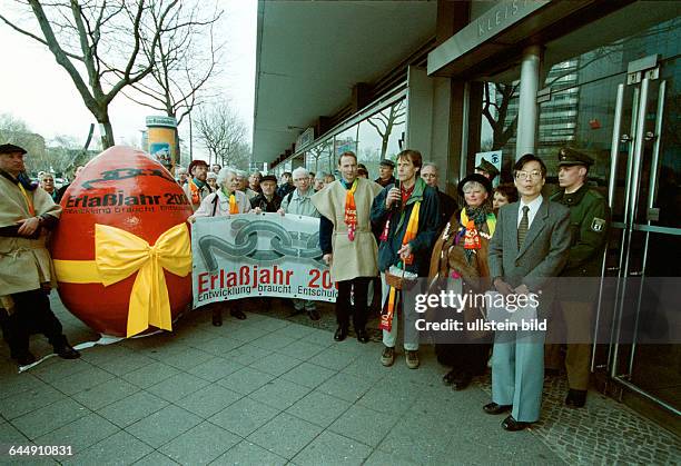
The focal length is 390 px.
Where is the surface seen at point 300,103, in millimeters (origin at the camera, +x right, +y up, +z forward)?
(-1387, 4531, 13703)

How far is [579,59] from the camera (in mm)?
3980

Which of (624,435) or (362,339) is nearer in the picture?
(624,435)

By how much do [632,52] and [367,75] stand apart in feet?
22.0

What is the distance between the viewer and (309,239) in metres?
5.03

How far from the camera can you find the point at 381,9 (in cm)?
588

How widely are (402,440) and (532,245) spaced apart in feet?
5.29

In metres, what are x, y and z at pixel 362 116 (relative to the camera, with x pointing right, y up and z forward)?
(0.51, 2.77, 9.27)

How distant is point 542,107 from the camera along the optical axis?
431 cm

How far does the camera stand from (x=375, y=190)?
4262 millimetres

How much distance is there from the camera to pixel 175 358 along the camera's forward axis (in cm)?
386

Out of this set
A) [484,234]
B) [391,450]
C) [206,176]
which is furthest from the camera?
[206,176]

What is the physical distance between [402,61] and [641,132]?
5.93 metres

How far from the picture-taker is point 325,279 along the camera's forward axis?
497 cm

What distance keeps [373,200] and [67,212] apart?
308cm

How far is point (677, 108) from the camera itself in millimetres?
3084

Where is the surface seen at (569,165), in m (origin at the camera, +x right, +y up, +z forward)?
(1.79, 0.53, 3.06)

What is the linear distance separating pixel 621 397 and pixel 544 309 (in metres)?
1.26

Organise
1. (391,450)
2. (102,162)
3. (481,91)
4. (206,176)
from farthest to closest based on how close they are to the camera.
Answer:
(206,176) → (481,91) → (102,162) → (391,450)

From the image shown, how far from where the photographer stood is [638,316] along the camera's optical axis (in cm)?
329

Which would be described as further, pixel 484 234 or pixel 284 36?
pixel 284 36

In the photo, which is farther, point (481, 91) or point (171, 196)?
point (481, 91)

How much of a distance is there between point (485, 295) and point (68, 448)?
3110 millimetres
